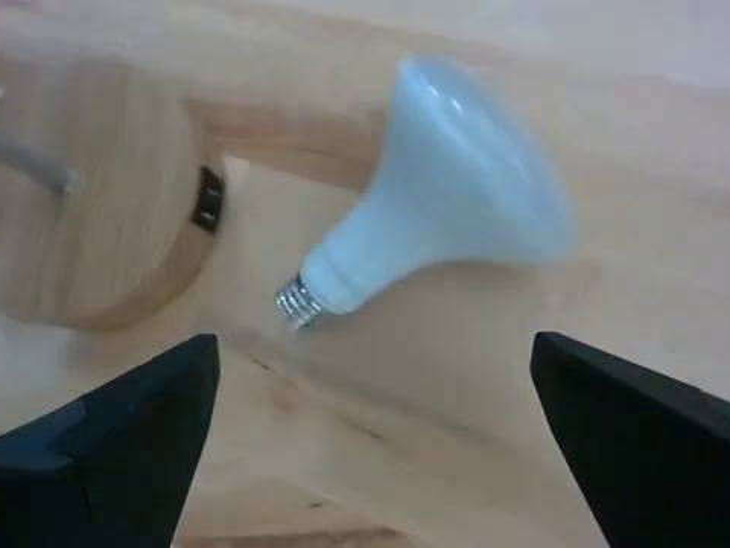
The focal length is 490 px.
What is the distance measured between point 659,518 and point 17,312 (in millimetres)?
259

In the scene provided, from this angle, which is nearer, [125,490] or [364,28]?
[125,490]

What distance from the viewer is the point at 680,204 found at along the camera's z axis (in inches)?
9.03

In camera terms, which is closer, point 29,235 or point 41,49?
point 29,235

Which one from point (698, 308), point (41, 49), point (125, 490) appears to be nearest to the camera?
point (125, 490)

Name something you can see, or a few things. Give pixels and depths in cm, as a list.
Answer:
- bulb [460, 160]: 15.7 cm

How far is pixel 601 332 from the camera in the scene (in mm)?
223

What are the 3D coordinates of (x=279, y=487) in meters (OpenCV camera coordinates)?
(-0.041, 0.101, 0.229)

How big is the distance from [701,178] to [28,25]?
1.299 ft

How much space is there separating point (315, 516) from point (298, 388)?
0.191ft

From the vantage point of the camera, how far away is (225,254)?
254 mm

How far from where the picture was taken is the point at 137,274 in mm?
221

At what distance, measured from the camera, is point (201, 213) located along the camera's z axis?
0.766 ft

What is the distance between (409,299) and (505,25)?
0.15 metres

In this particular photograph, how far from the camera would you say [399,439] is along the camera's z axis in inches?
8.89

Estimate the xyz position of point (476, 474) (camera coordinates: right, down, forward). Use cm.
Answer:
(4.9, 8.8, 21.9)

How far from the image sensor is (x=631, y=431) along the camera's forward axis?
77mm

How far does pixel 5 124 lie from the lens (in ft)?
0.81
